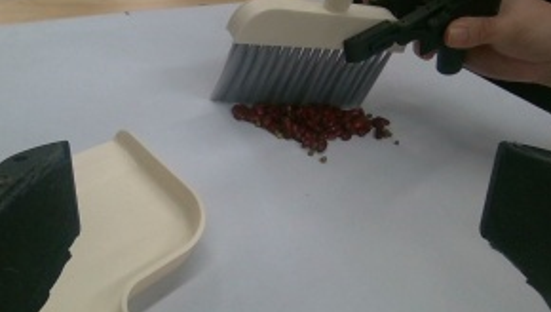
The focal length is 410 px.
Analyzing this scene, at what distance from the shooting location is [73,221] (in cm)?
8.4

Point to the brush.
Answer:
(303, 25)

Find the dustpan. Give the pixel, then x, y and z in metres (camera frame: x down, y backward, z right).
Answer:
[118, 234], at (0.043, -0.217, -0.085)

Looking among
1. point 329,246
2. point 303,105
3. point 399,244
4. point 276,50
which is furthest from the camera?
point 303,105

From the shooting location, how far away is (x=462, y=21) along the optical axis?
1.070 ft

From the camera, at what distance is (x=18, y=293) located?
6.6 centimetres

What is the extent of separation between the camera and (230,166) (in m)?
0.292

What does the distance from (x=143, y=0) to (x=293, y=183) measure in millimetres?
354

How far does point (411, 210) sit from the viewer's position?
0.321 m

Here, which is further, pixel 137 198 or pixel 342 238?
pixel 342 238

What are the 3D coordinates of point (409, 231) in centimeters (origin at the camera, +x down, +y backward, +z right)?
(5.3, -30.2, 9.3)

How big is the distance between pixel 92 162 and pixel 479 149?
36.5 cm

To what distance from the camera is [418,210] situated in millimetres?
324

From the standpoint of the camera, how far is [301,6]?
30.2cm

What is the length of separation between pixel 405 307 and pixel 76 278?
0.598 feet

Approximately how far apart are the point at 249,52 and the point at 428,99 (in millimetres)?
259

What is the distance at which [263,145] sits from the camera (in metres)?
0.324

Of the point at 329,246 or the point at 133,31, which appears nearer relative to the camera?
the point at 329,246

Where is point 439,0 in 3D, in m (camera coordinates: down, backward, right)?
(-0.120, -0.330, 0.127)
